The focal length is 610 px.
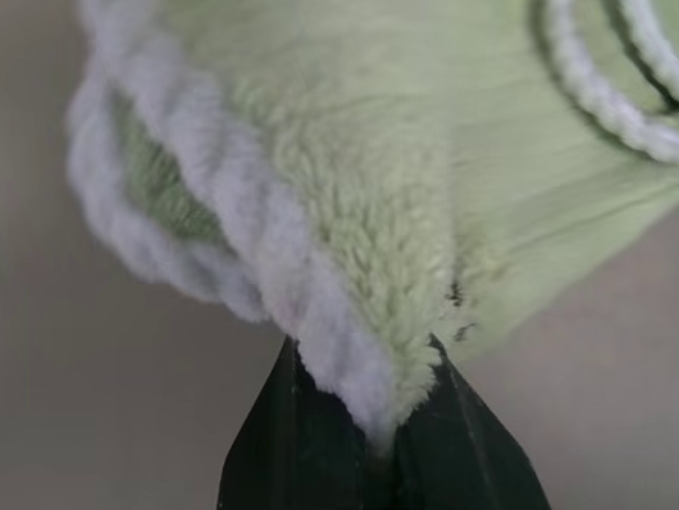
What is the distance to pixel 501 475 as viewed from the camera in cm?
6.5

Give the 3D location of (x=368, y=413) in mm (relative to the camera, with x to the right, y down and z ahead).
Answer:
(3, 18, 68)

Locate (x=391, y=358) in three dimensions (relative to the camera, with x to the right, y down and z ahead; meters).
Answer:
(0.006, 0.012, 0.069)

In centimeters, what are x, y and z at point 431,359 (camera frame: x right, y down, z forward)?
(1.0, 1.2, 7.0)

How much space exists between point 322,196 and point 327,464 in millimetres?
29

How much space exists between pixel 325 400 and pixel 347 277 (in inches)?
0.55

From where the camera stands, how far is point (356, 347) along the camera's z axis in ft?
0.224

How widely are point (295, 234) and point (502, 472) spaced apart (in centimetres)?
3.4

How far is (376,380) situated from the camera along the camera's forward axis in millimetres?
68

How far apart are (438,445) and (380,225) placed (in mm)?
25

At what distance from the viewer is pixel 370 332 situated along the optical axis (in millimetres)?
68

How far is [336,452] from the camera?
0.063 meters

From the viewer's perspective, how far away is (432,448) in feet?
0.214

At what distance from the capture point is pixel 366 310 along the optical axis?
0.068 metres

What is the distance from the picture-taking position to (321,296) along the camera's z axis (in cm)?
6.7

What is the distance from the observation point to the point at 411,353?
0.227ft
